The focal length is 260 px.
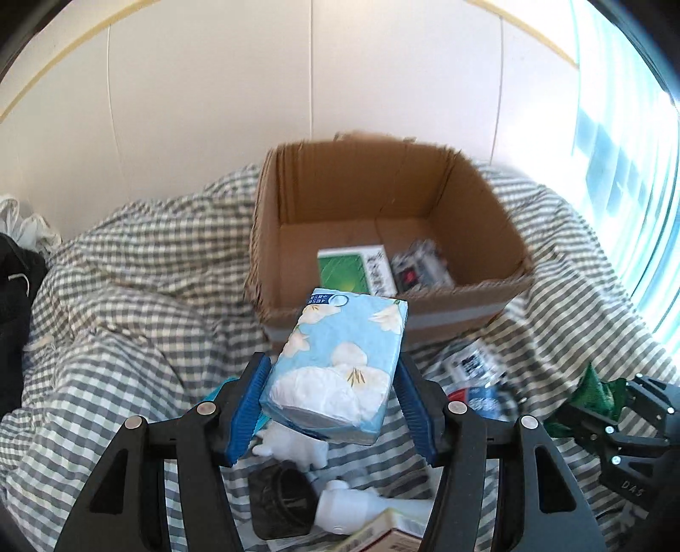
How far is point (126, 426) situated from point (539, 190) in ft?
2.245

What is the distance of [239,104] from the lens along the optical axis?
34.3 centimetres

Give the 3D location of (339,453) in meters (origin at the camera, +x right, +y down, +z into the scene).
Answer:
(0.008, 0.160, 0.222)

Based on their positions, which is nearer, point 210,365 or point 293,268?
point 210,365

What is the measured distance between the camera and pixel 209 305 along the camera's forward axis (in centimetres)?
34.4

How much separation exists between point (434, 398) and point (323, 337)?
0.053 m

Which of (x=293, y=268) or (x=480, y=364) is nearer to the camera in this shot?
(x=480, y=364)

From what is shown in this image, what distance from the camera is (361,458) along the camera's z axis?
21.8cm

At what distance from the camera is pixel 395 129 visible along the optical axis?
41.0cm

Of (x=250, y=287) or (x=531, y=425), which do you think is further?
(x=250, y=287)

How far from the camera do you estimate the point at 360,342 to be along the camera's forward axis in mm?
110

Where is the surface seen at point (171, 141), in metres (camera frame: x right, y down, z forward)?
(-0.293, -0.274, 0.357)

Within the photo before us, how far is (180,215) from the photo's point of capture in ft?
1.121

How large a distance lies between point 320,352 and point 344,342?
0.037 ft

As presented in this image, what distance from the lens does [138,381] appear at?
0.659 feet

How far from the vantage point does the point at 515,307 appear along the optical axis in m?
0.313

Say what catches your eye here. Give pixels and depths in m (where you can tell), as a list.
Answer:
- grey packet (419, 268): 0.325 m
- white bottle (361, 508): 0.144 m
- open cardboard box (272, 238)
- black cap (281, 505): 0.144 m

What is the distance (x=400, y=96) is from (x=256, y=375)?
0.494 m
